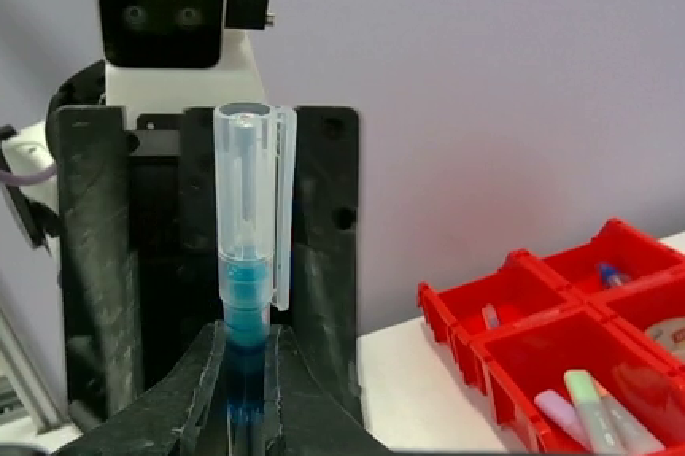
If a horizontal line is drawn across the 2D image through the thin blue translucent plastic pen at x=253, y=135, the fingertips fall below it.
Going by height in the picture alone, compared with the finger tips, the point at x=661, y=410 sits lower.
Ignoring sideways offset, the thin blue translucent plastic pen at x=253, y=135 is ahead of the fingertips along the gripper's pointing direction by 1 cm.
